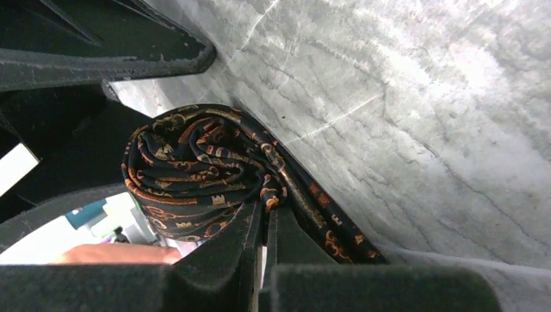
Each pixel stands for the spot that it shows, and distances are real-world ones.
| d(the spot at (364, 191), the spot at (447, 253)) | 0.026m |
| point-to-point distance the spot at (325, 85)–the spot at (272, 157) | 0.043m |
| the spot at (32, 179) z-depth | 0.184m |
| the spot at (325, 85) depth | 0.093m |
| est. distance the spot at (464, 135) to the spot at (402, 121) | 0.014m |
